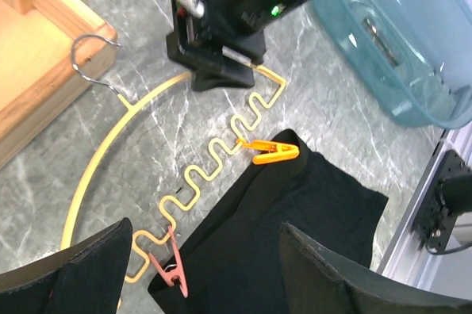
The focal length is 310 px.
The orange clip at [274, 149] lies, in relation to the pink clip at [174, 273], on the right side of it in the image.
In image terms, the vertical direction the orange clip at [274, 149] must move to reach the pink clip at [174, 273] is down.
